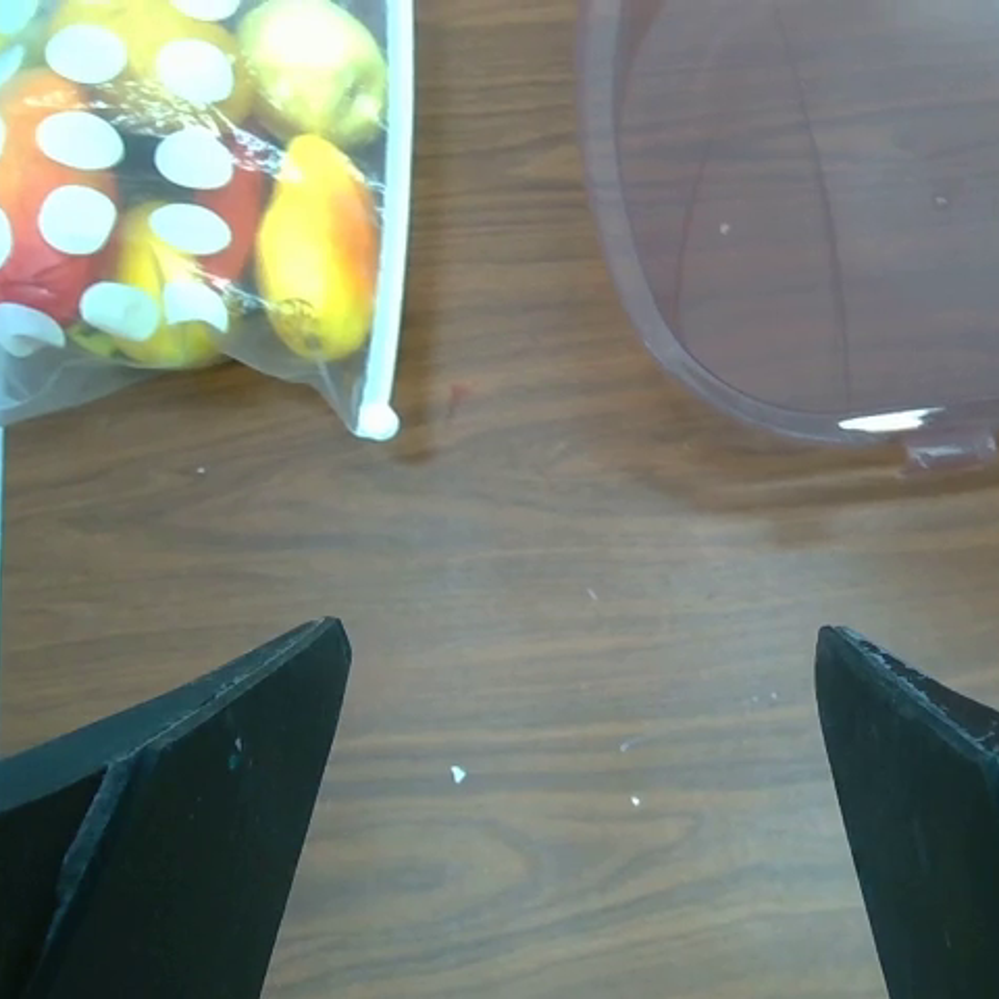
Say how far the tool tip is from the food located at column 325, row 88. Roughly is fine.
About 14 inches.
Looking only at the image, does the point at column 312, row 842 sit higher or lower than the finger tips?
Lower.
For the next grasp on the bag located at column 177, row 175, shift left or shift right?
Left.
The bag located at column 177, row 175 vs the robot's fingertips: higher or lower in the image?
Higher.
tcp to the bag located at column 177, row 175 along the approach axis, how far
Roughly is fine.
About 10 inches.
